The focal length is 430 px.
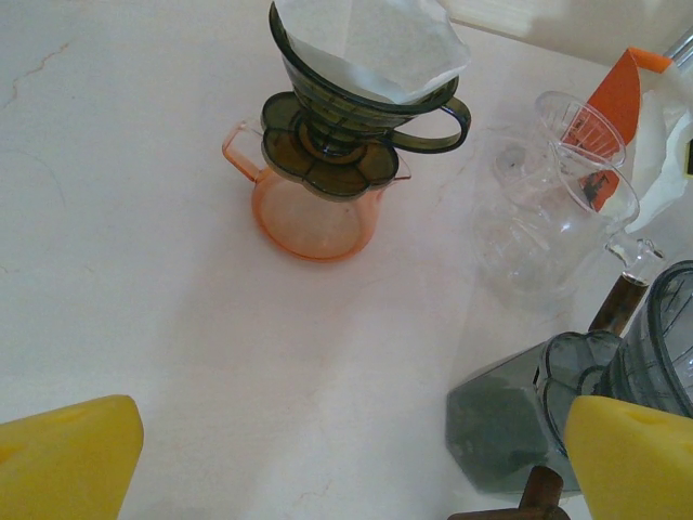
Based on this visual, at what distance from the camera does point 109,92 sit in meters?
0.362

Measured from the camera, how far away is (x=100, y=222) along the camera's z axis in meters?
0.300

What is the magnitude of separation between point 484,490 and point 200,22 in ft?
1.654

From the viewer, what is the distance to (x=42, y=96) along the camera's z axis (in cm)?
33.9

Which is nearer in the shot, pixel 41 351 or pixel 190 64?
pixel 41 351

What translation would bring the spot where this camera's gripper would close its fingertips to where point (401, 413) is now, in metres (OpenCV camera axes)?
(0.036, 0.073, 0.205)

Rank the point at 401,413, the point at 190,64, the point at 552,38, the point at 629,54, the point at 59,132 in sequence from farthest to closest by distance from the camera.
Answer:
1. the point at 552,38
2. the point at 629,54
3. the point at 190,64
4. the point at 59,132
5. the point at 401,413

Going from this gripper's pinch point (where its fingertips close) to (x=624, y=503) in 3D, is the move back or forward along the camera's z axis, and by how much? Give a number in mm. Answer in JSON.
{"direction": "back", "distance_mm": 17}

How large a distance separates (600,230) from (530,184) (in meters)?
0.165

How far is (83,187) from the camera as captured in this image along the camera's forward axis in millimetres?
309

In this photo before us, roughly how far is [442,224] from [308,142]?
0.182 meters

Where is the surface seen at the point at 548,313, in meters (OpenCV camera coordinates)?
(0.186, 0.050, 0.391)

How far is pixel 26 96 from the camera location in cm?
33.4

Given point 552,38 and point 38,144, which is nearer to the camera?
point 38,144

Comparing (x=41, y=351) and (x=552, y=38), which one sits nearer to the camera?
(x=41, y=351)

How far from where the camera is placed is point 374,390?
301mm

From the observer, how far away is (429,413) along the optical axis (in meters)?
0.305

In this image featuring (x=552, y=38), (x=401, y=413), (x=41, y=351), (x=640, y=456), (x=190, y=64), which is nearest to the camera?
(x=640, y=456)

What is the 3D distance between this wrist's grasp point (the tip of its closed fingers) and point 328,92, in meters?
0.160

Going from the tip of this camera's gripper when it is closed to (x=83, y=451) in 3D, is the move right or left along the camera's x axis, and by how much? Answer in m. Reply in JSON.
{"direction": "left", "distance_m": 0.049}

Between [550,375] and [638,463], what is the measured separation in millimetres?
173

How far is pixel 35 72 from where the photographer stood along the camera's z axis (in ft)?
1.144

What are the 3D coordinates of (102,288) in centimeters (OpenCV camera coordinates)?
(-16.1, 1.9, 27.7)

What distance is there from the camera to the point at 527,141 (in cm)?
52.8

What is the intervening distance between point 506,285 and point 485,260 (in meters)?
0.029

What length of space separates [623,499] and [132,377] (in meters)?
0.256

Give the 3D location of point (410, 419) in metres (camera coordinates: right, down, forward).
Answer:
(0.045, 0.113, 0.298)
